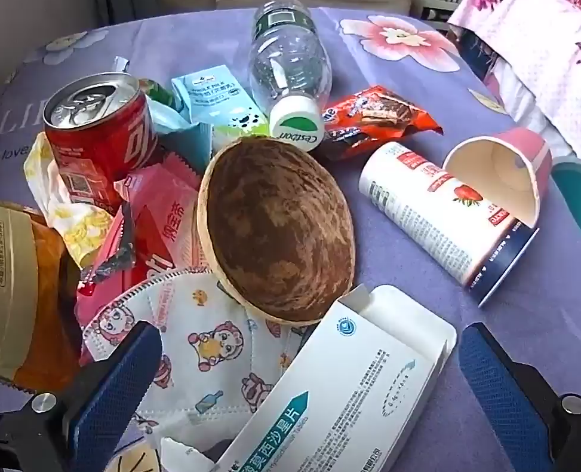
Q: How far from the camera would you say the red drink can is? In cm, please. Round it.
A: Depth: 15 centimetres.
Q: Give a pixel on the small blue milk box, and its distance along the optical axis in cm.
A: (212, 100), 25 centimetres
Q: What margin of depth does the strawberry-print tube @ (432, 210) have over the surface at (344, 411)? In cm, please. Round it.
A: 5 centimetres farther.
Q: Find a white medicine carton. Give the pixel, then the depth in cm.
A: (328, 425), 14 centimetres
